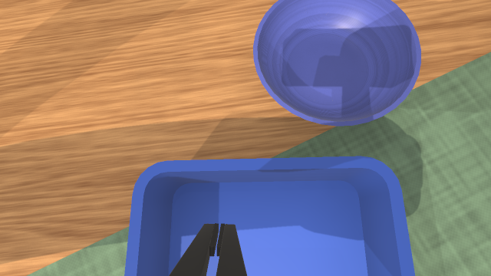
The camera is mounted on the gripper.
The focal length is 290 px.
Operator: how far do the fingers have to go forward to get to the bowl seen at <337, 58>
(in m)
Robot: Roughly 0.117 metres ahead of the tips.
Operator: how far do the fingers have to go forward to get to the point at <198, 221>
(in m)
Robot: Roughly 0.070 metres ahead of the tips.
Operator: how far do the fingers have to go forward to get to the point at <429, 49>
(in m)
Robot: Roughly 0.120 metres ahead of the tips.
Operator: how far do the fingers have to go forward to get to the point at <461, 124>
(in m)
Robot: Roughly 0.091 metres ahead of the tips.
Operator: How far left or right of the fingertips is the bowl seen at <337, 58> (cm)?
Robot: 8.1 centimetres right or so.
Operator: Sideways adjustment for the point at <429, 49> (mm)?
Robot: 153 millimetres right, roughly.
